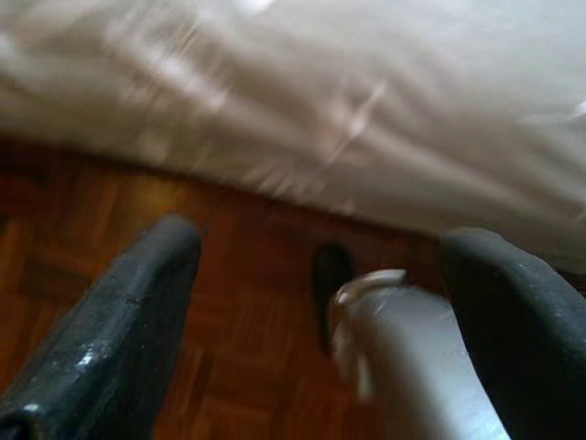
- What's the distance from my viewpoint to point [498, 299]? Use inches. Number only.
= 2.9
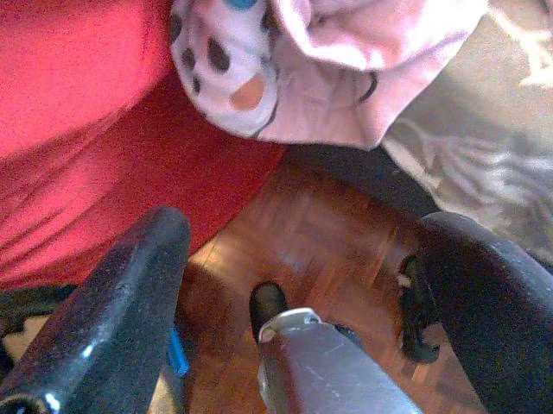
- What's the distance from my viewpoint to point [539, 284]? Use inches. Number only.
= 2.5
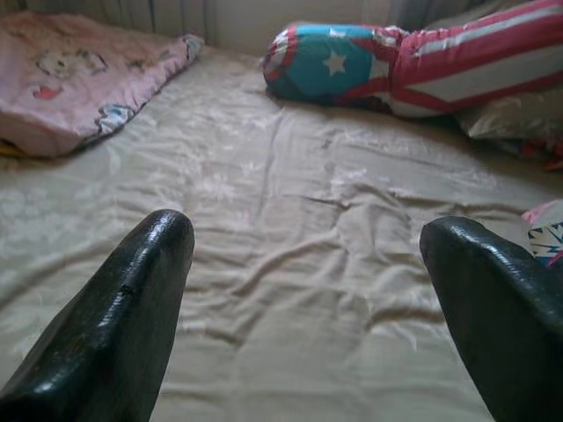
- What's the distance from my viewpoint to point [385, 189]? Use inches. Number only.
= 30.6
